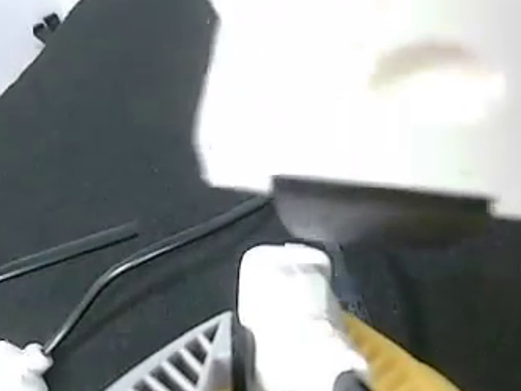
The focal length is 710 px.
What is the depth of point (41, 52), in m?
0.434
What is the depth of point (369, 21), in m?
0.069
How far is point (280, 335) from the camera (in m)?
0.118
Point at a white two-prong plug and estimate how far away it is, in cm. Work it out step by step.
Position in the image: (279, 297)
Endpoints: (255, 348), (344, 327)
Span in the image = √((344 - 255)² + (348 - 327)²) = 91 px
Actual span ≈ 1.5 cm
Depth = focal length · actual span / span in the image = 710 · 1.5 / 91 = 11.7 cm
